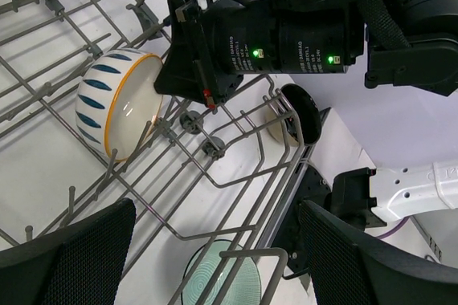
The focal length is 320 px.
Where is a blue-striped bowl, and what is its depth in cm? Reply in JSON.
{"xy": [118, 99], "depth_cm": 28.0}
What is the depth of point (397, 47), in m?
0.20
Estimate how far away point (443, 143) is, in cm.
65.5
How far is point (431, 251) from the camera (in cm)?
88.1
